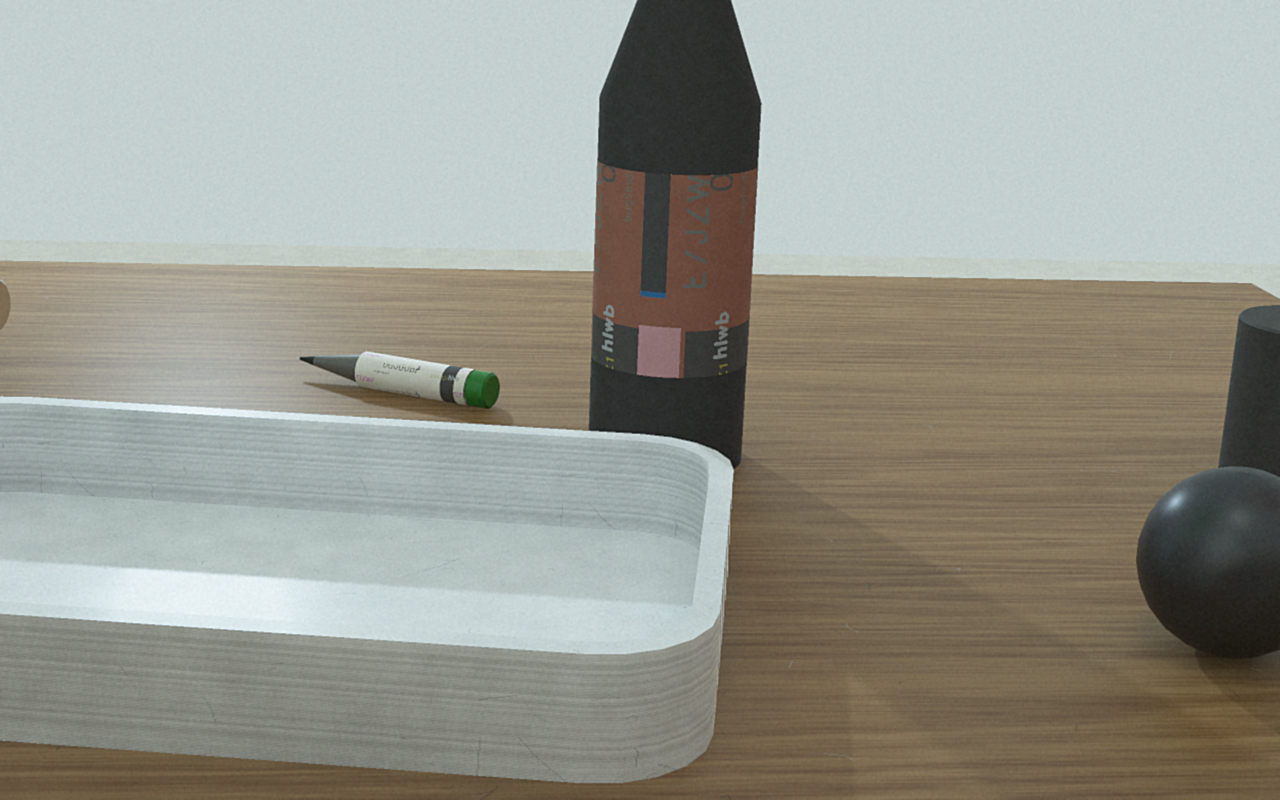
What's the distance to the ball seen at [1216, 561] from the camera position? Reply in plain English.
It's roughly 0.518 metres from the lens.

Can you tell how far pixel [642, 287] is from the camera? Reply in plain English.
The depth is 0.662 metres.

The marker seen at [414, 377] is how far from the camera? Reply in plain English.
Roughly 0.764 metres from the viewpoint.

